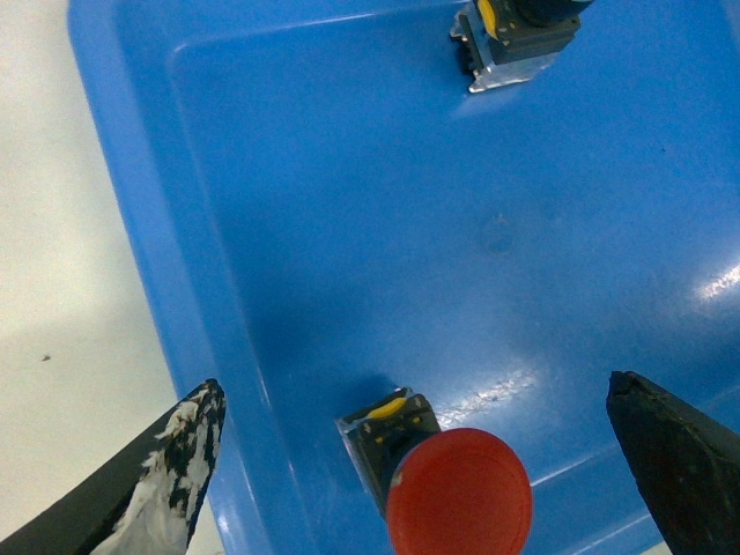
The red button at (457, 491) sits 113 mm from the camera.
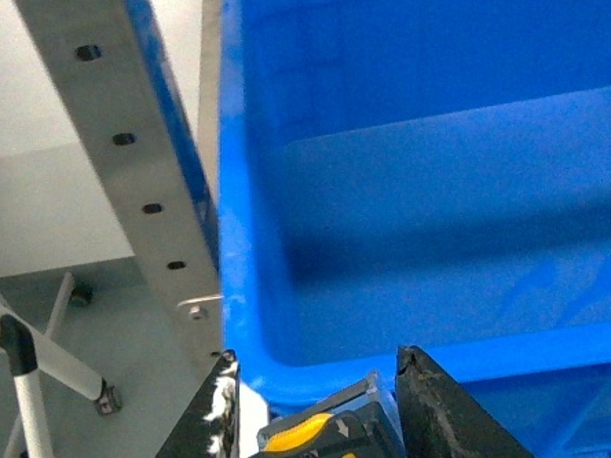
The rack at (116, 136) sits 299 mm from the camera.
